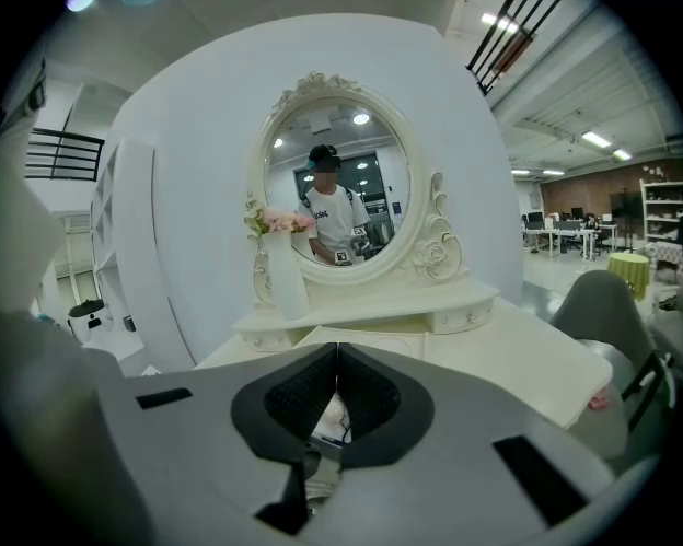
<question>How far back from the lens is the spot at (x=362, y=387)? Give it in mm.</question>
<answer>~78 mm</answer>
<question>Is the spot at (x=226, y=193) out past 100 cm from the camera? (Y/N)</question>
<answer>N</answer>
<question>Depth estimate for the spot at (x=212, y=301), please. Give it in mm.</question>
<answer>~575 mm</answer>
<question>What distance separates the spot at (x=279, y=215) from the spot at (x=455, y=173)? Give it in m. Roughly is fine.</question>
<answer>~0.50 m</answer>
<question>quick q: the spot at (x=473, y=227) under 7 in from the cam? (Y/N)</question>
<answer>N</answer>
